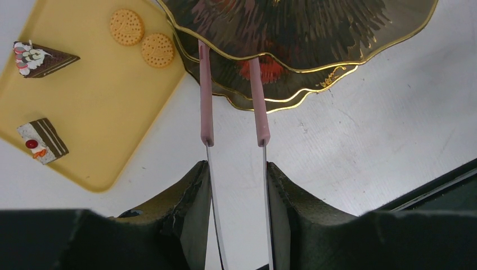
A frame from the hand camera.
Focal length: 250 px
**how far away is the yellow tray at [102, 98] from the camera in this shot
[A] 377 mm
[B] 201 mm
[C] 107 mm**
A

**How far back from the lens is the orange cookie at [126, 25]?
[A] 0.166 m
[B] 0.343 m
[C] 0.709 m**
B

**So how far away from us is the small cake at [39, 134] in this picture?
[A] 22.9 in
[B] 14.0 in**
B

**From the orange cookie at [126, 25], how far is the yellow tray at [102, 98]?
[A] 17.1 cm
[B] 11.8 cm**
B

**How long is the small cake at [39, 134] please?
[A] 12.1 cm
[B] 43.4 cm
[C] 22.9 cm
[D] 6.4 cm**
D

